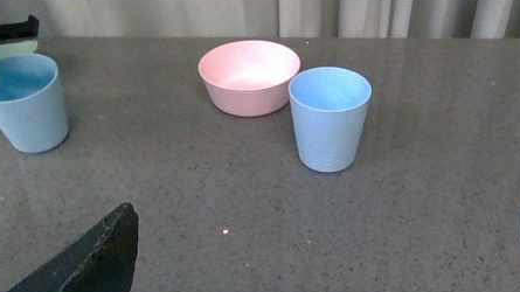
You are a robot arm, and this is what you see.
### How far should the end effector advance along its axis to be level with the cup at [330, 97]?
Approx. 13.6 inches

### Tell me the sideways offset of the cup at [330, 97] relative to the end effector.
1.2 inches right

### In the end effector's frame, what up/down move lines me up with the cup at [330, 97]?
6.3 inches down

